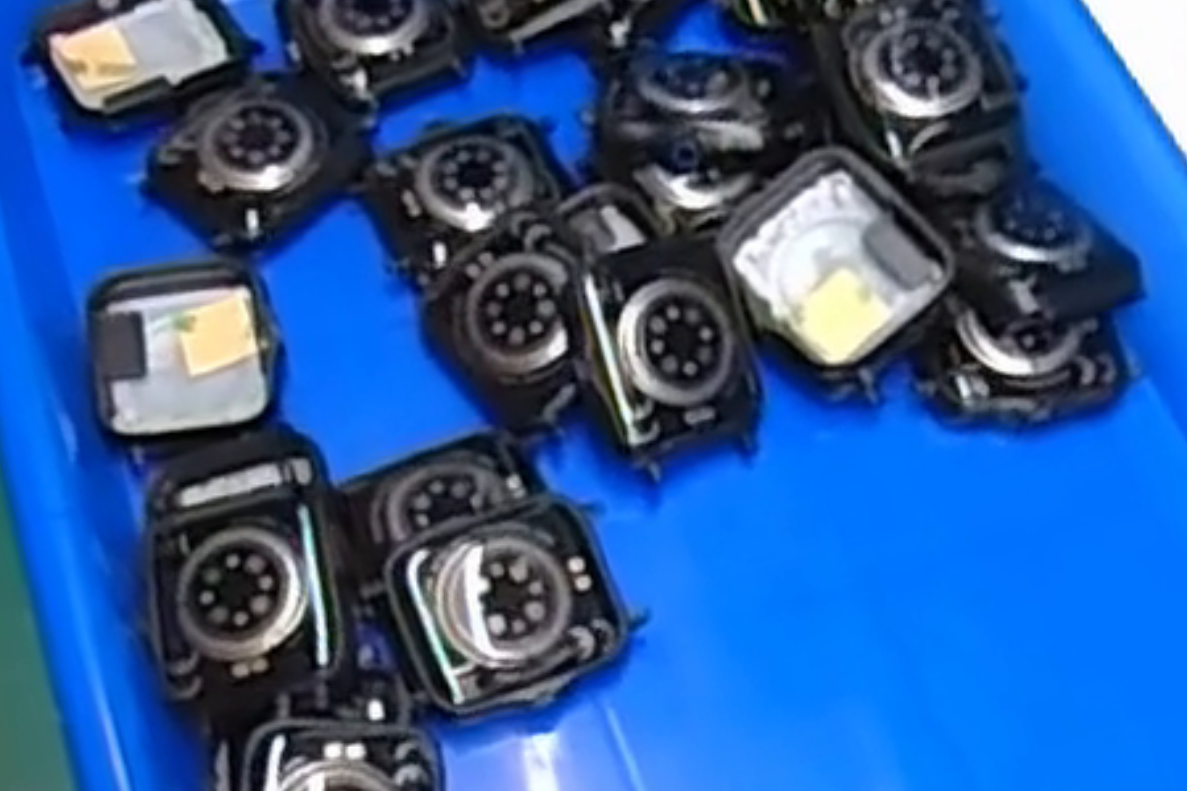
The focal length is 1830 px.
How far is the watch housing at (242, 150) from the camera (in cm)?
40.8
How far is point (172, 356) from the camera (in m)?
0.38
